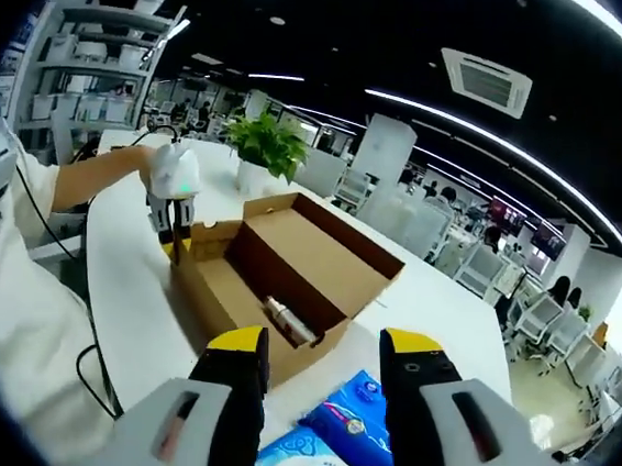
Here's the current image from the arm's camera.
Relative to the camera, the shoe box at (276, 283) sits at a depth of 40.2 centimetres.
Measured from the camera, the farther of the spot at (395, 212) and the blue packet at (355, 420) is the spot at (395, 212).
Relative to the camera, the spot at (461, 113) sits at a depth of 270.9 centimetres.
